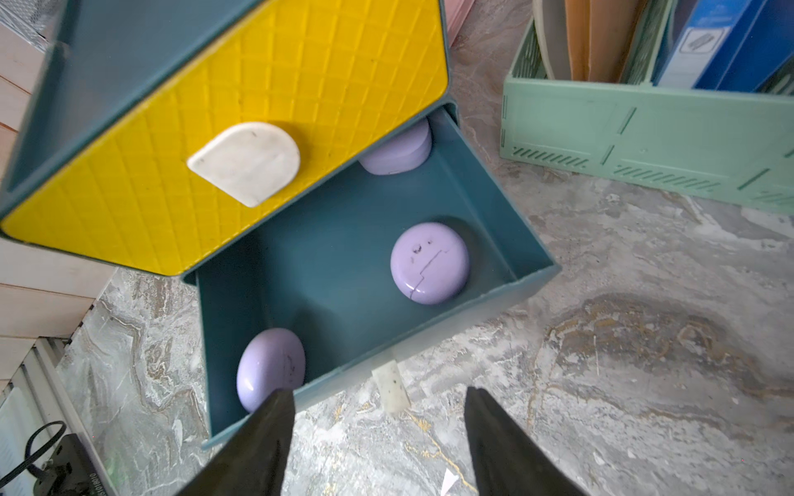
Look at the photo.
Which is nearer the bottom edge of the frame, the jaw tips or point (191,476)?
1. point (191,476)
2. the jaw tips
1.

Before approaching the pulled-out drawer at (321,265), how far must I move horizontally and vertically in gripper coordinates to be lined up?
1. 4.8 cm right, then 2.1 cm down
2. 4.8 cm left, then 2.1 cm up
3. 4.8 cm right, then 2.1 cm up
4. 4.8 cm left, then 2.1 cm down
4.

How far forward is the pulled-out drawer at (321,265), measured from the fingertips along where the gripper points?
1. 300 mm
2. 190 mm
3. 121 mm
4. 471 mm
3.

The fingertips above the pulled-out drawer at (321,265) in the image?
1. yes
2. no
2.

